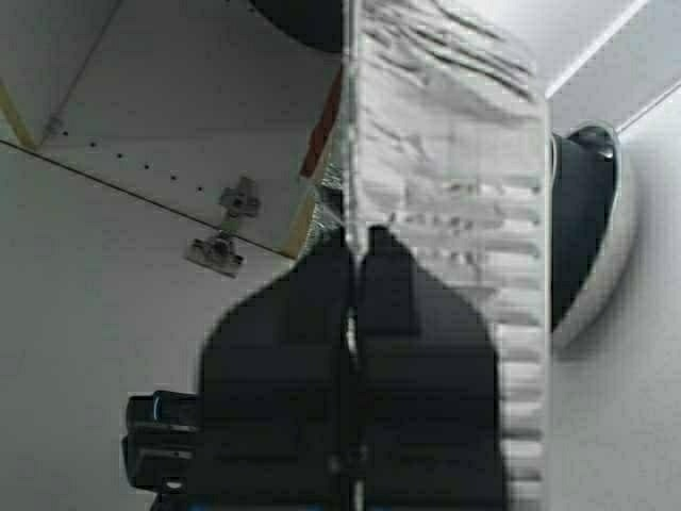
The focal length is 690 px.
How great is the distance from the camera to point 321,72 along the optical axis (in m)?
0.77

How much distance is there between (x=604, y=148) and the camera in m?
0.67

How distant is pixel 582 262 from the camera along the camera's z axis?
2.067 feet

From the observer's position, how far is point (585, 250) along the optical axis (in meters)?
0.63

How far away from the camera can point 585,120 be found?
755mm

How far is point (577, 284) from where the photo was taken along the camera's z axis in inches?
25.17

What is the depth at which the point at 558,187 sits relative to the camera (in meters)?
0.62
